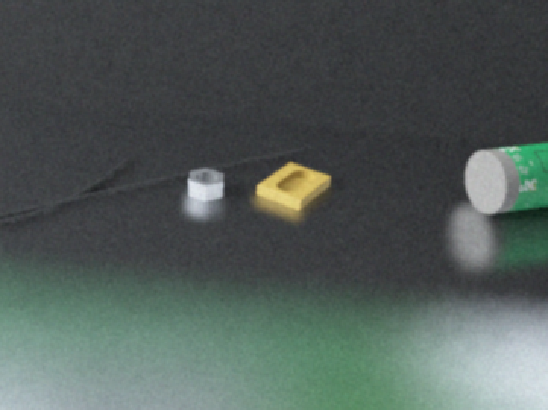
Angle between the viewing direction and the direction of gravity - 61 degrees
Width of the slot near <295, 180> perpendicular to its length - 24 millimeters
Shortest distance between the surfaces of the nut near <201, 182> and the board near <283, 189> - 34 millimeters
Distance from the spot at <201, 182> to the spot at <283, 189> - 87 millimeters
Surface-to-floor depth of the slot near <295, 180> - 9 millimeters
